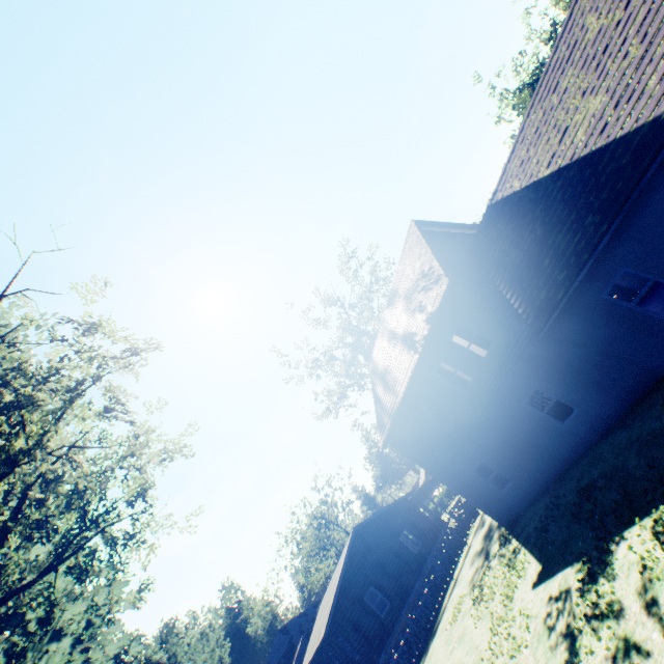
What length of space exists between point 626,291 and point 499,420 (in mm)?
10936

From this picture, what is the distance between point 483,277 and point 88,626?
20621 mm

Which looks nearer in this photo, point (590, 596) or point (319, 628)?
point (590, 596)

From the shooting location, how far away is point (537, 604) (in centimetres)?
932

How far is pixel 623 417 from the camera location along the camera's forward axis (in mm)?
10953

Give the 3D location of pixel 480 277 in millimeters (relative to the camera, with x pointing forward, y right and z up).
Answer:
(14617, 6555, 2398)

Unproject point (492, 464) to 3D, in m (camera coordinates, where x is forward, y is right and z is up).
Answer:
(15.22, 7.35, -6.06)

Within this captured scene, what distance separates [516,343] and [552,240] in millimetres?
3766

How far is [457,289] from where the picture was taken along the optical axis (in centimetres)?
1331

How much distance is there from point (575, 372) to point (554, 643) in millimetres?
7659

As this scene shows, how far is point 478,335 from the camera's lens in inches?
532

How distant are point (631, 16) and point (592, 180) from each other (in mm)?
4304

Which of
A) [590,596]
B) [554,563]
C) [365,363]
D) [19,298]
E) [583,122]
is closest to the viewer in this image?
[590,596]

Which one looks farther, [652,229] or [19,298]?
[19,298]

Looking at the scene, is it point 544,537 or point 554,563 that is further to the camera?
point 544,537

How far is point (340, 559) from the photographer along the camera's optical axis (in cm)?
2792

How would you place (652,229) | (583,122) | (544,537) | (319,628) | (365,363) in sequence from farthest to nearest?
(365,363)
(319,628)
(544,537)
(583,122)
(652,229)

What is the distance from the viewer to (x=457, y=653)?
12844 mm

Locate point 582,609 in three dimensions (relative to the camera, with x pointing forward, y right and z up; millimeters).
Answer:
(7426, 5604, -6207)

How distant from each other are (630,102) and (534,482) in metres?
13.7

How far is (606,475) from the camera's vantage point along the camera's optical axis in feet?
32.2

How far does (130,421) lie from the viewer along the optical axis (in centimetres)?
1293

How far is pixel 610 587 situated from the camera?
6.94 meters
